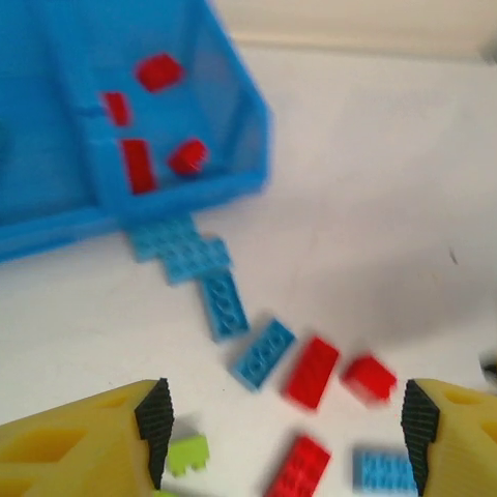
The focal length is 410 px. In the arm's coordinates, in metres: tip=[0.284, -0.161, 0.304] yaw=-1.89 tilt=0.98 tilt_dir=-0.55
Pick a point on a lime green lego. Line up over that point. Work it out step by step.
Lime green lego: pixel (189, 452)
Spot straight below the gripper: (178, 444)
Error right in the image ~ 0.009 m
Error up in the image ~ -0.005 m
Image right, in the arm's axes = (cos(yaw), sin(yaw)) = (cos(-1.89), sin(-1.89)) = (-0.314, -0.949)
Image up, in the arm's axes = (-sin(yaw), cos(yaw)) = (0.949, -0.314)
Move = error right * image right + error up * image up = 0.009 * (-0.314, -0.949) + (-0.005) * (0.949, -0.314) = (-0.008, -0.007) m
Target = tip + move = (0.284, -0.161) + (-0.008, -0.007) = (0.276, -0.168) m
Distance to move = sqrt((-0.008)**2 + (-0.007)**2) = 0.011 m
Lined up before the move (within 0.02 m)? 0.011 < 0.02, so yes
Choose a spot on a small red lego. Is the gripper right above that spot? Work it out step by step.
Small red lego: pixel (369, 380)
Spot straight below the gripper: (178, 444)
Error right in the image ~ 0.171 m
Error up in the image ~ 0.056 m
Image right, in the arm's axes = (cos(yaw), sin(yaw)) = (cos(-1.89), sin(-1.89)) = (-0.314, -0.949)
Image up, in the arm's axes = (-sin(yaw), cos(yaw)) = (0.949, -0.314)
Move = error right * image right + error up * image up = 0.171 * (-0.314, -0.949) + 0.056 * (0.949, -0.314) = (-0.001, -0.180) m
Target = tip + move = (0.284, -0.161) + (-0.001, -0.180) = (0.283, -0.341) m
Distance to move = sqrt((-0.001)**2 + (-0.180)**2) = 0.180 m
Lined up (within 0.02 m)? 0.180 >= 0.02, so no
